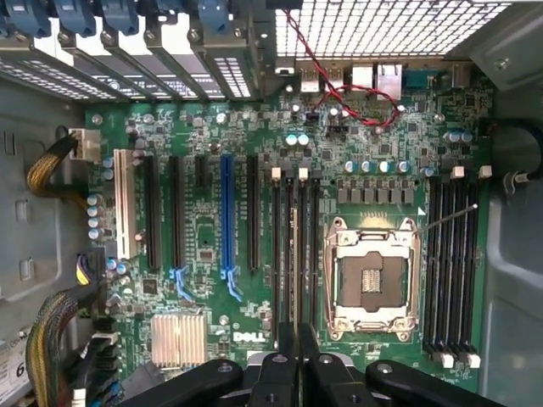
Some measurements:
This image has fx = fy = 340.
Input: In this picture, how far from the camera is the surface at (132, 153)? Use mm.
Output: It's roughly 258 millimeters from the lens.
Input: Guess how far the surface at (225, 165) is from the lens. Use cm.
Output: The surface at (225, 165) sits about 25.9 centimeters away.
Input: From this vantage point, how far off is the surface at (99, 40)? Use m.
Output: Its depth is about 0.157 meters.
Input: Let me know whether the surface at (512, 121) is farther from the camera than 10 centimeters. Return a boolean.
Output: True
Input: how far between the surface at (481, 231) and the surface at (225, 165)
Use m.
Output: About 0.210 meters apart.
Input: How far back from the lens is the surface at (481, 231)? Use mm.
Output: About 264 millimeters from the camera.
